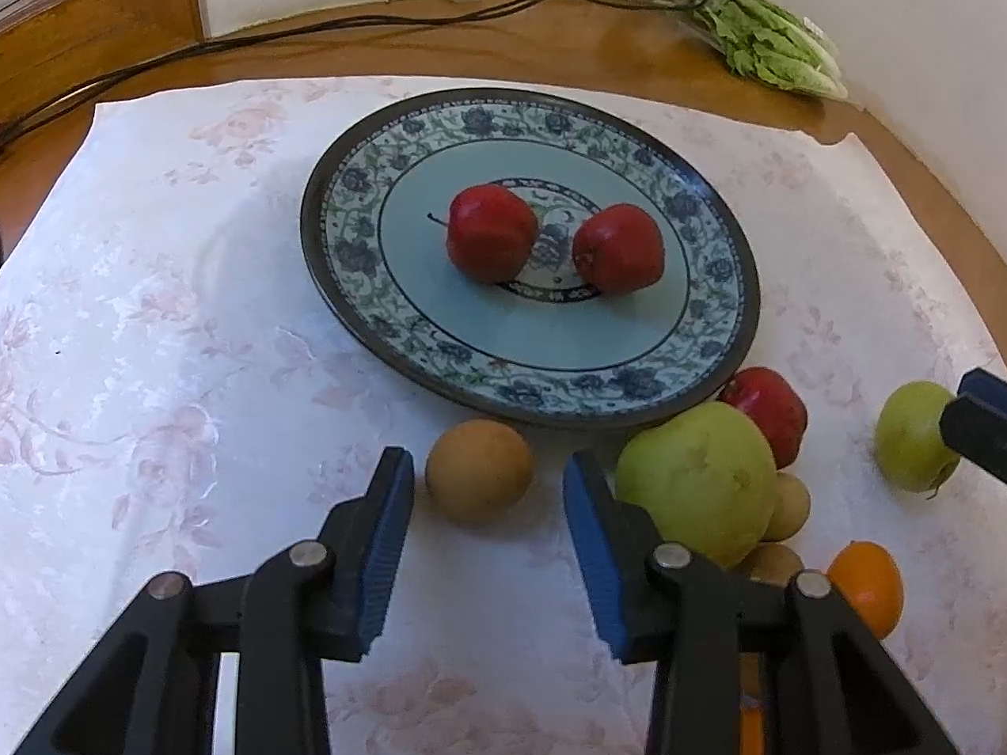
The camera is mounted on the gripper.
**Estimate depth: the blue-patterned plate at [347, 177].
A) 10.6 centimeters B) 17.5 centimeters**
B) 17.5 centimeters

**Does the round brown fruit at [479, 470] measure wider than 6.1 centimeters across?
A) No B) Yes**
A) No

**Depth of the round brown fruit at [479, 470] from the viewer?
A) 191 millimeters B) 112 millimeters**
B) 112 millimeters

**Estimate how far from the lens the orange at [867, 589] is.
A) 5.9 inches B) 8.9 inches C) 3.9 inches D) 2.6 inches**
C) 3.9 inches

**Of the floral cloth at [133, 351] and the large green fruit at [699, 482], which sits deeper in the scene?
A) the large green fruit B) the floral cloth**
B) the floral cloth

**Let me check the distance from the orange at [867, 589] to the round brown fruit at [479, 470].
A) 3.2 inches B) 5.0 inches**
B) 5.0 inches

